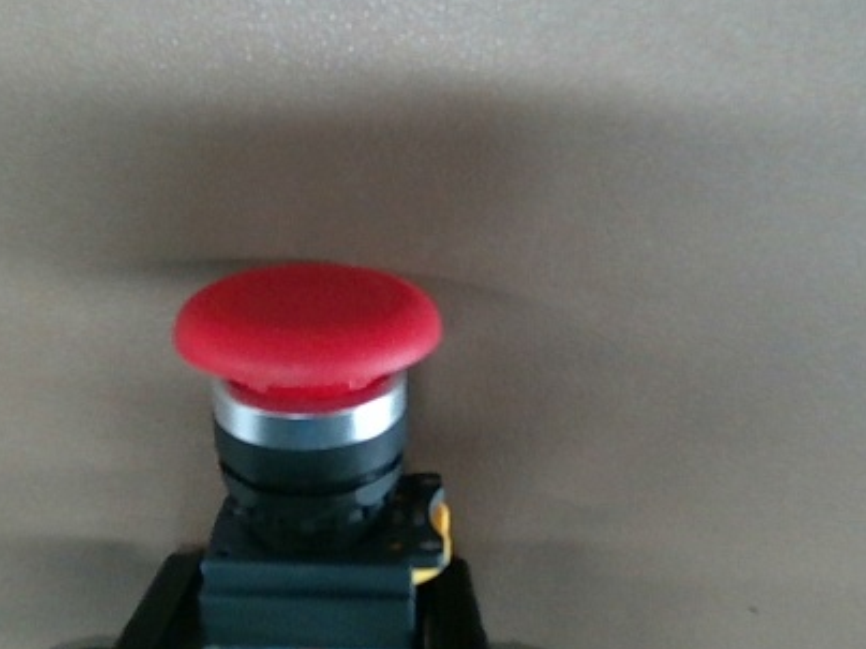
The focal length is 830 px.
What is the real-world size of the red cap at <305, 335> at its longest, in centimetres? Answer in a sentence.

End to end, the red cap at <305, 335> spans about 3.8 centimetres.

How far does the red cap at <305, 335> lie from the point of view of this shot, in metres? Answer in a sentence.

The red cap at <305, 335> is at a depth of 0.116 metres.

